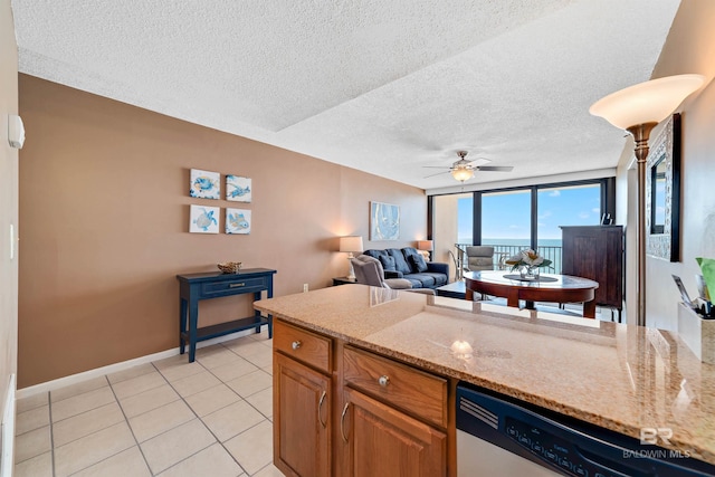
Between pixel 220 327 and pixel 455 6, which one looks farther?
pixel 220 327

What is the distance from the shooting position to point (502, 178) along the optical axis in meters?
5.72

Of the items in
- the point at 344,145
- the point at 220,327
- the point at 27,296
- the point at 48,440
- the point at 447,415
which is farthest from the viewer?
the point at 344,145

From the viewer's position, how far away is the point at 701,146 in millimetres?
1119

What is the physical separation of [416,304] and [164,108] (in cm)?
297

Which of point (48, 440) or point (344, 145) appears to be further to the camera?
point (344, 145)

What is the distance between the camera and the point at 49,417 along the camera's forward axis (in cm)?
194

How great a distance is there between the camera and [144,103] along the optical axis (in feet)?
8.73

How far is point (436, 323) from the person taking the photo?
3.79 feet

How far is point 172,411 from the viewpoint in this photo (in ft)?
6.64

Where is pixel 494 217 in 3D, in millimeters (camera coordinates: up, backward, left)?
(473, -6383, -3048)

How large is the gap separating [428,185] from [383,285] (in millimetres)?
3717

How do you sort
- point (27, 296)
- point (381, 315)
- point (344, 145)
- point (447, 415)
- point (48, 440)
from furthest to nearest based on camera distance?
point (344, 145) → point (27, 296) → point (48, 440) → point (381, 315) → point (447, 415)

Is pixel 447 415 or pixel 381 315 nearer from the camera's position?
pixel 447 415

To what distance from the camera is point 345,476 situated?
1.07m

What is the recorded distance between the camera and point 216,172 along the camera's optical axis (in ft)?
10.6

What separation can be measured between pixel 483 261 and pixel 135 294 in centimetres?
549

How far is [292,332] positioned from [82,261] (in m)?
2.33

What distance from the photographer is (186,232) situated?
9.89ft

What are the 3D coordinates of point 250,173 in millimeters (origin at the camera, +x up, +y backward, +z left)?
(805, -3561, 1326)

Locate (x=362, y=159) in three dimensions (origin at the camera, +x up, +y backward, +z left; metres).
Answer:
(1.25, -4.52, -0.08)

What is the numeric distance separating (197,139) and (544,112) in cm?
354

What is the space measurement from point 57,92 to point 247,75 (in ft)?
5.62
